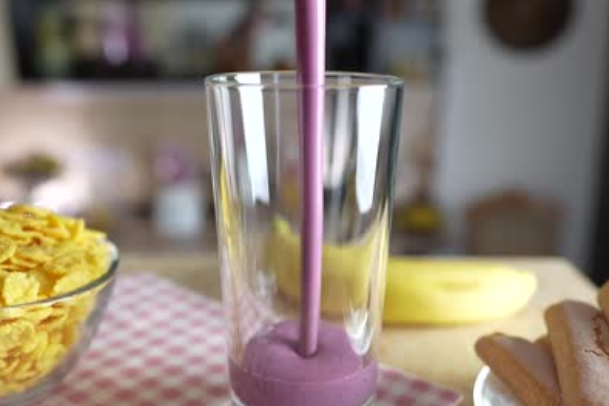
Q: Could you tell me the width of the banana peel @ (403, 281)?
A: I'd estimate 1.3 inches.
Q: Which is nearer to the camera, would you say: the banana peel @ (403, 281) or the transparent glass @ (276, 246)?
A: The transparent glass is the nearer one.
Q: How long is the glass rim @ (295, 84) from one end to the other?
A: It comes to about 3.0 inches.
